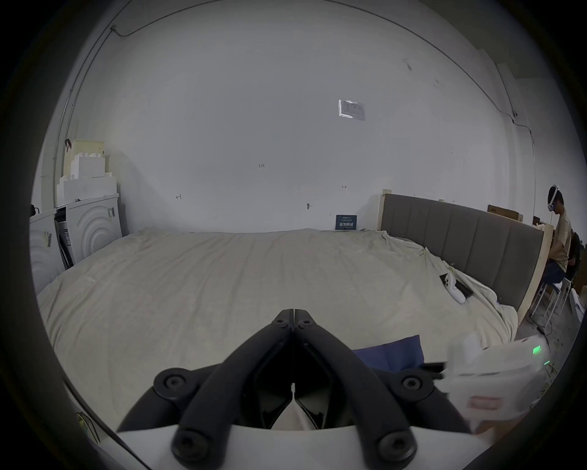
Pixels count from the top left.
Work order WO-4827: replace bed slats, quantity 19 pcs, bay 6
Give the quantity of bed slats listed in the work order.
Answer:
19 pcs
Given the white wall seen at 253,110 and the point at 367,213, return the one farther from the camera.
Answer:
the point at 367,213
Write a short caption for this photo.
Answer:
Gripper facing a cloth-covered bed
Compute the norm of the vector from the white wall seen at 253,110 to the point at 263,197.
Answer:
0.65m
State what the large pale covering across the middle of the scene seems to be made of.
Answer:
It seems to be made of fabric.
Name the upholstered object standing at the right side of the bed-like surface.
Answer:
It is a grey padded headboard.
